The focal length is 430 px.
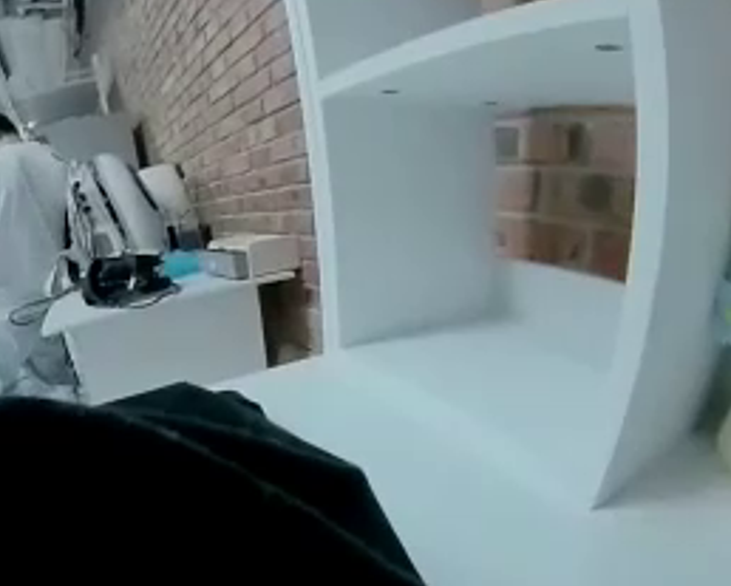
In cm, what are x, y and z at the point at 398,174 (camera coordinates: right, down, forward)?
(3.3, -11.4, 44.8)

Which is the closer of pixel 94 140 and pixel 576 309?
pixel 576 309

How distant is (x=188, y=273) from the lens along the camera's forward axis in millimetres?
1156

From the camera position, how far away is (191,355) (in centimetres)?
94.6

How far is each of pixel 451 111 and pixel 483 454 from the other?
0.350 meters

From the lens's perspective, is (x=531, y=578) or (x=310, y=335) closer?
(x=531, y=578)

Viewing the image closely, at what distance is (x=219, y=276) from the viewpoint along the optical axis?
1.087 metres

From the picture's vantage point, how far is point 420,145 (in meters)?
0.460

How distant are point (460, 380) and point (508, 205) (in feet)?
1.083

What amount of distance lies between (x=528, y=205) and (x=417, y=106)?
0.747ft

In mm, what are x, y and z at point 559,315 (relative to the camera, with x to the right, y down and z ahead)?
(208, 16, 486)

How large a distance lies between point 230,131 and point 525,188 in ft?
3.165

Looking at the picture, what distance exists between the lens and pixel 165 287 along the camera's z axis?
0.988 m

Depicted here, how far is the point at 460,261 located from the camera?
518 mm

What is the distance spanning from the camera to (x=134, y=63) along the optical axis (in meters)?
1.965

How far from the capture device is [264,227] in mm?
1245

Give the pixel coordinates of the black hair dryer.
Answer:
(182, 559)

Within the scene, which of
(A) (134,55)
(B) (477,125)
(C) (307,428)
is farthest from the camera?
(A) (134,55)
